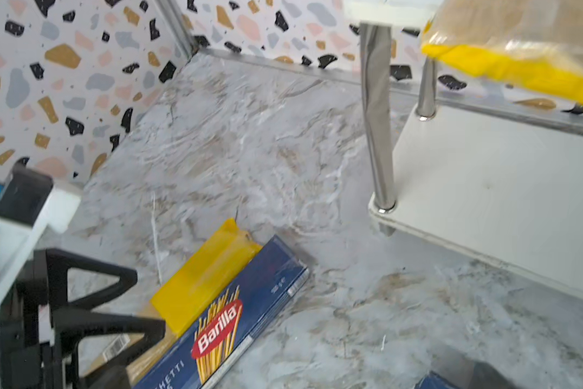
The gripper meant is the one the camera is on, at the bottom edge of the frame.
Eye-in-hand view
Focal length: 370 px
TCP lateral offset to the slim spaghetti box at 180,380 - 15 centimetres left.
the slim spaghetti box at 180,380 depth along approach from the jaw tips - 23 centimetres.
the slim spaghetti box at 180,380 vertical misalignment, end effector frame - 31 centimetres down.
